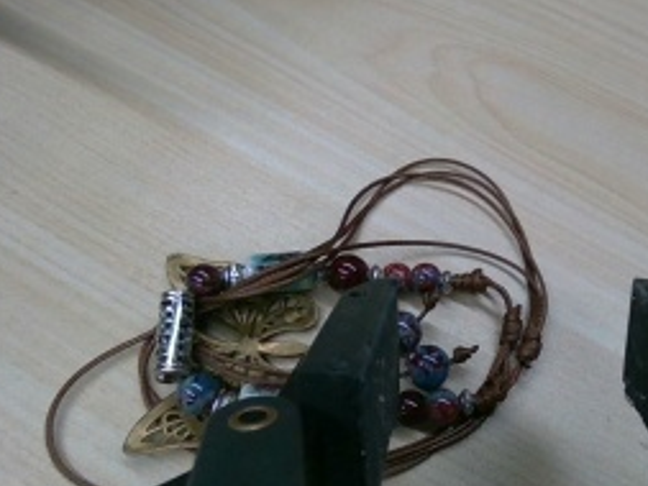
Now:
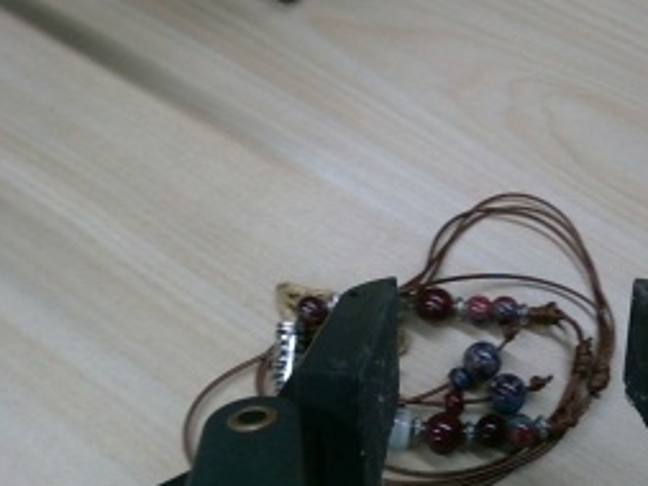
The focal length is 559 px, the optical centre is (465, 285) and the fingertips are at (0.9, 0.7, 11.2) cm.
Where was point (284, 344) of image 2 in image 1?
[169, 317]
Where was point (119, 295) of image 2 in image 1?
out of view
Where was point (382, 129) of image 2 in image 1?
[296, 94]
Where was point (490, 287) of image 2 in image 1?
[409, 255]
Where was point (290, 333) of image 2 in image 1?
[176, 304]
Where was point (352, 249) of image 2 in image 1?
[257, 218]
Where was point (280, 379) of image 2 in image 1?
[164, 357]
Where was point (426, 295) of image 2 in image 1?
[337, 262]
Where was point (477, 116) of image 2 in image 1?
[399, 82]
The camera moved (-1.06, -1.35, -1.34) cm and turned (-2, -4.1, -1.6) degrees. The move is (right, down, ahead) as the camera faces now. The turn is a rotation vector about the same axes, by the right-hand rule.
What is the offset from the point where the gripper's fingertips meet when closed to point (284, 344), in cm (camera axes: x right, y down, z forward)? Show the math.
Same point in image 1: (169, 317)
Lens distortion: small
Corrected for the turn = (169, 317) rotated by (2, 4.1, 1.6) degrees = (218, 289)
Shift in x = 218 - 284 = -66 px
Pixels from centre = 218 - 465 = -247 px
Depth = (focal length × move right - pixels from centre × move ahead) / shift = (559 × (-1.06) - (-247) × (-1.34)) / (-66) = (-592.54 - 330.98) / (-66) = -923.52 / (-66) = 14.0 cm
Right of the camera = (x - centre x) × depth / focal length = (284 - 465) × 14.0 / 559 = -4.5 cm
Down from the camera = (y - centre y) × depth / focal length = (344 - 285) × 14.0 / 559 = 1.5 cm
From the fingertips = (right, down, depth) - fingertips = (-4.5, 1.5, 14.0) - (0.9, 0.7, 11.2) = (-5.4, 0.8, 2.8) cm
If I closed now, would that point be between the fingertips? no
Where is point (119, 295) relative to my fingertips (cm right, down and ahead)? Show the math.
Same point in image 1: out of view, so can't triangulate
Estimated depth ≈ 15.0 cm
Right of the camera = (x - centre x) × depth / focal length = (119 - 465) × 15.0 / 559 = -9.3 cm
Down from the camera = (y - centre y) × depth / focal length = (295 - 285) × 15.0 / 559 = 0.3 cm
From the fingertips = (right, down, depth) - fingertips = (-9.3, 0.3, 15.0) - (0.9, 0.7, 11.2) = (-10.2, -0.4, 3.8) cm
If I closed now, would that point be between the fingertips? no
